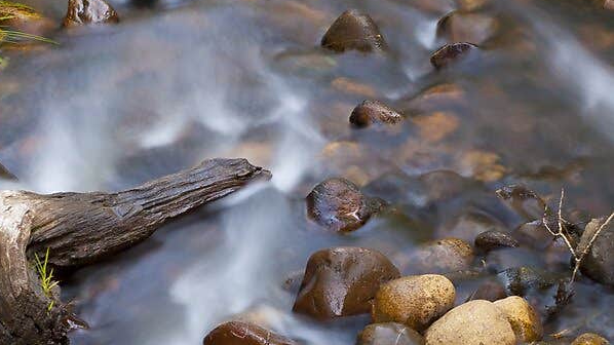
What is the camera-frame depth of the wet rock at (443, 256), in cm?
484.0
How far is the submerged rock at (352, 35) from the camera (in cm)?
607.8
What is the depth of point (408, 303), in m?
4.523
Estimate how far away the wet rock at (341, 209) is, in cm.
512.5
